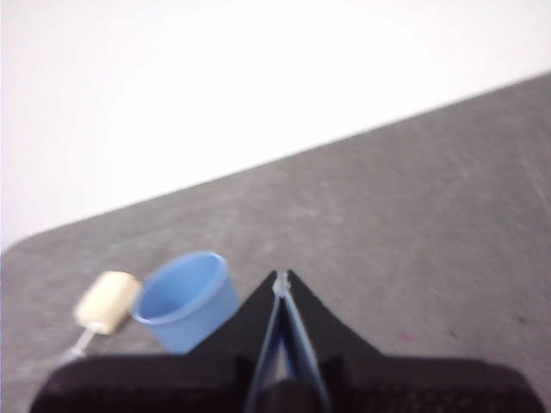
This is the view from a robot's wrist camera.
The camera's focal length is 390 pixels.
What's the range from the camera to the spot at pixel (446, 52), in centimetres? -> about 69.3 cm
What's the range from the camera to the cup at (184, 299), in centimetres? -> about 37.0 cm
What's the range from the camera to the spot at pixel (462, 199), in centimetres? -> about 46.5 cm
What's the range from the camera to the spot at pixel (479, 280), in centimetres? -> about 35.2 cm
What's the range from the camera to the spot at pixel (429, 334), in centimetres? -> about 32.2 cm
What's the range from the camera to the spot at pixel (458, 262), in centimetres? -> about 37.9 cm
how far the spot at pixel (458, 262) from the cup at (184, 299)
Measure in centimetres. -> about 26.6 cm
